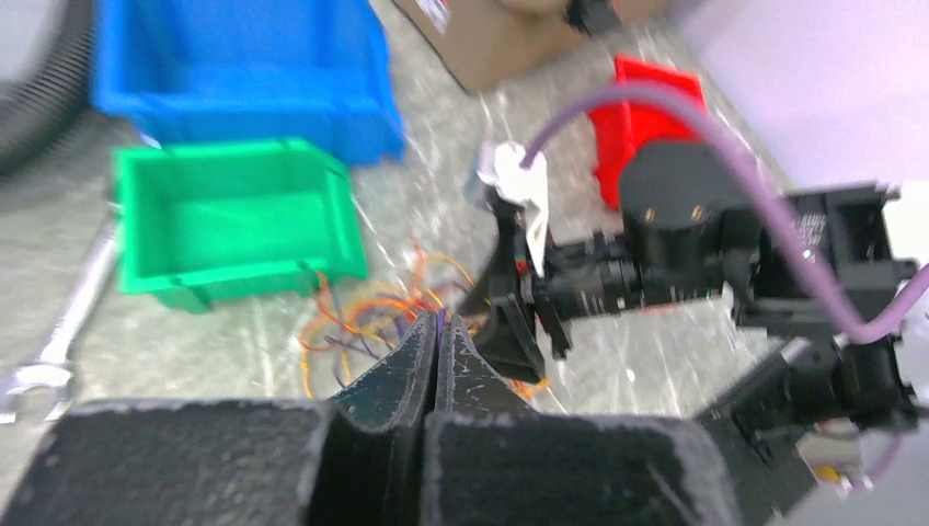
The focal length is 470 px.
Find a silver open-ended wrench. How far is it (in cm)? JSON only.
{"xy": [46, 373], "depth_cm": 35.7}
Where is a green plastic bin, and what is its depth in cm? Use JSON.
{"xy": [240, 219], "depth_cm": 44.5}
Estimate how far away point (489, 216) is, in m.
0.526
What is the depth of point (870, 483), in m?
0.523
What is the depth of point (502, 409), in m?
0.076
